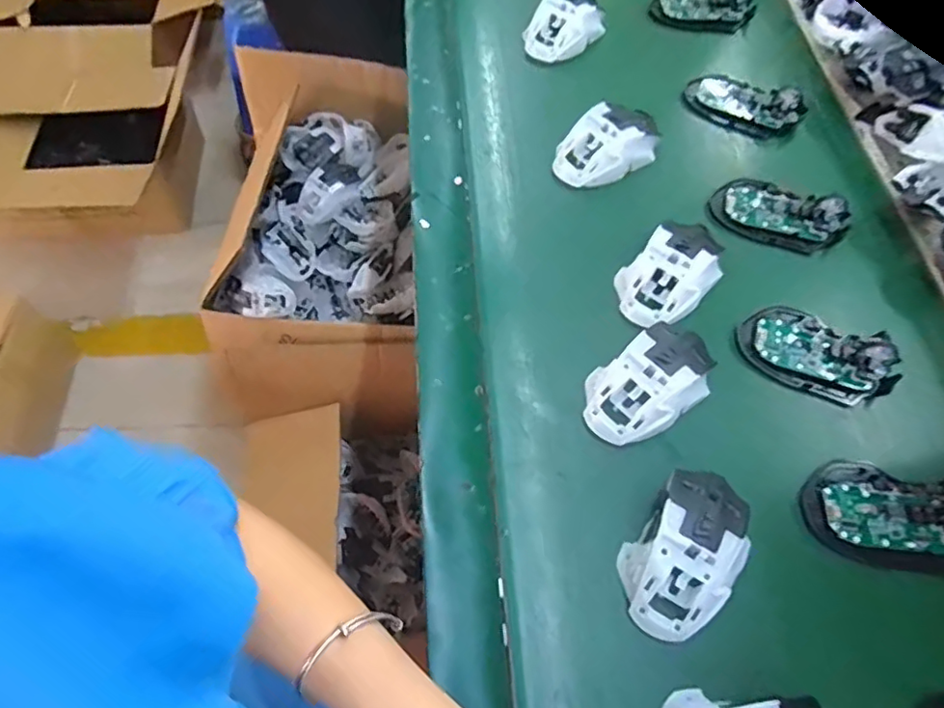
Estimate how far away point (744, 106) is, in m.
0.577
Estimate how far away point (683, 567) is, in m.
0.364
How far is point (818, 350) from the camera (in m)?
0.446
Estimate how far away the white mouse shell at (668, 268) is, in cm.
47.9
